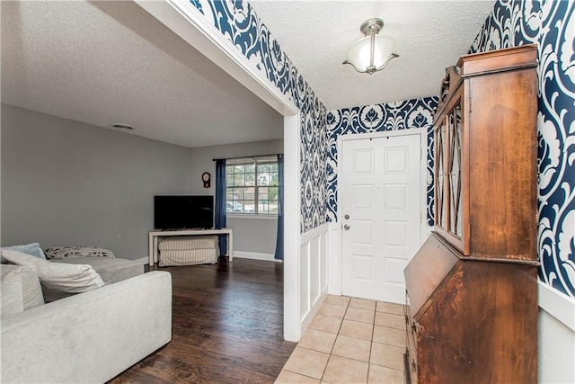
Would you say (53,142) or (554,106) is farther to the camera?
(53,142)

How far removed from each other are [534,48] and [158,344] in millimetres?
2900

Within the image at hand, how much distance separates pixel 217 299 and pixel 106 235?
2511 mm

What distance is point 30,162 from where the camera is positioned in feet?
10.5

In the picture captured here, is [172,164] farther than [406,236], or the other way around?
[172,164]

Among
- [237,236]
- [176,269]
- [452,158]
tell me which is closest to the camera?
[452,158]

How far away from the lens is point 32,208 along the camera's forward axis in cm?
324

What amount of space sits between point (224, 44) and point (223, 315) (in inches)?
98.9

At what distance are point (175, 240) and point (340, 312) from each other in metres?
3.33

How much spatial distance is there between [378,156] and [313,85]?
1194 millimetres

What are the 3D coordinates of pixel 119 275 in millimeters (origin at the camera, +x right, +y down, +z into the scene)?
(-1655, 821, 2387)

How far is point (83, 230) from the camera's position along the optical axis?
3768 millimetres

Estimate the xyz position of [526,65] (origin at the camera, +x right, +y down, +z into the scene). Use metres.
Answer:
(0.90, -0.48, 0.92)

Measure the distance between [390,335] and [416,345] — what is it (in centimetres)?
143

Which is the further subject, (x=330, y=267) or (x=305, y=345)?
(x=330, y=267)

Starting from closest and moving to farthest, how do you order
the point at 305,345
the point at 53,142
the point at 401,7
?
the point at 401,7, the point at 305,345, the point at 53,142

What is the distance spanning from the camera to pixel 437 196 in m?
1.58

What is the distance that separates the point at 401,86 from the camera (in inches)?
97.4

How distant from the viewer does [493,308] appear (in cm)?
94

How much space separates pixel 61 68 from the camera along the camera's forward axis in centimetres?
218

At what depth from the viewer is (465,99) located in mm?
972

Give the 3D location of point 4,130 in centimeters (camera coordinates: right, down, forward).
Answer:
(-347, -75, 298)

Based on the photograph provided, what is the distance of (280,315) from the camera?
2.59 metres
